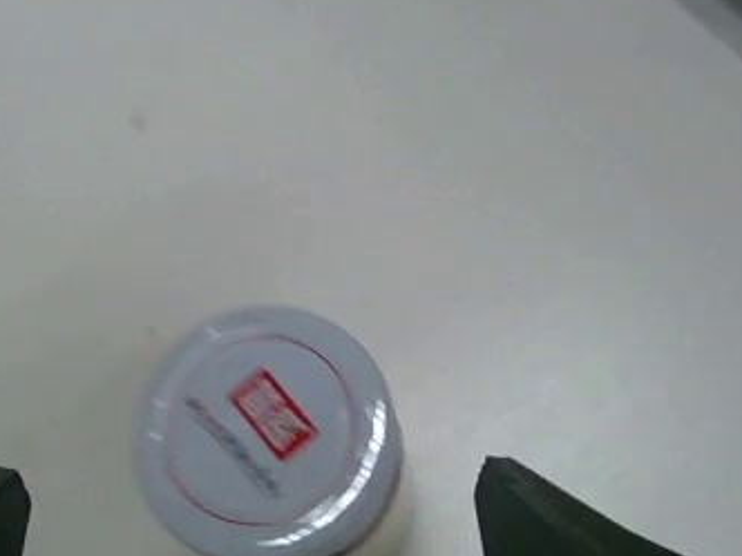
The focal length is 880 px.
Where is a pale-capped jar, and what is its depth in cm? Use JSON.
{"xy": [271, 441], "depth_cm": 20.2}
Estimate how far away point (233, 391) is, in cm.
20.7
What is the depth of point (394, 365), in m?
0.302
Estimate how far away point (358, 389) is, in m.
0.202
